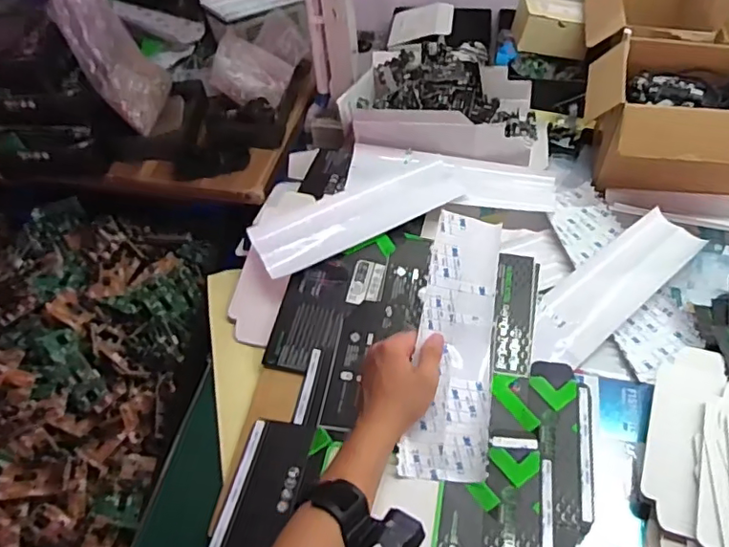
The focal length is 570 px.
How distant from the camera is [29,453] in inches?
29.67

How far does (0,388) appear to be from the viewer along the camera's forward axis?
79.8 centimetres

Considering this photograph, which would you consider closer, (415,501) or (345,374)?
(415,501)

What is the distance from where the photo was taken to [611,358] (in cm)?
63.6

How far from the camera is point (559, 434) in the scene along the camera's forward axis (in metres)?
0.58

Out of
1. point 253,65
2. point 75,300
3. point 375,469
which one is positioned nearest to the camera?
point 375,469

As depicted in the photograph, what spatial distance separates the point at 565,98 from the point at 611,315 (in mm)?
417

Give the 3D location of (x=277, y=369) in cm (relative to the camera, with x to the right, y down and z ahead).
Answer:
(-9.9, 11.2, 67.4)

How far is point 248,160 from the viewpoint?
2.990ft

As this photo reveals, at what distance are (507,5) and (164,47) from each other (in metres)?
0.64

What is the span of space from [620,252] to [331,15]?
531mm

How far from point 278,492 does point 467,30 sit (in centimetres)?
81.8

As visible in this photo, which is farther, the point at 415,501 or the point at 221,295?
the point at 221,295

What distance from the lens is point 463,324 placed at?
632 mm

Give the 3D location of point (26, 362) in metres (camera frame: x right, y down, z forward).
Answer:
(-0.463, 0.123, 0.833)

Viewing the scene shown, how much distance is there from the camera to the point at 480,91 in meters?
0.88

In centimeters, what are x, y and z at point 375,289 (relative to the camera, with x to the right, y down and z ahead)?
(1.5, 1.9, 70.2)

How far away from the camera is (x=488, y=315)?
0.64 meters

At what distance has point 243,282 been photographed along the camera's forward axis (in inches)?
29.22

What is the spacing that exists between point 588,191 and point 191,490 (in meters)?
0.63

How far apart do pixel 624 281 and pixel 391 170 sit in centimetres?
34.7

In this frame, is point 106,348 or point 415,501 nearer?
point 415,501

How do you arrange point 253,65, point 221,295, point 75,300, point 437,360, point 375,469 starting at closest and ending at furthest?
1. point 375,469
2. point 437,360
3. point 221,295
4. point 75,300
5. point 253,65
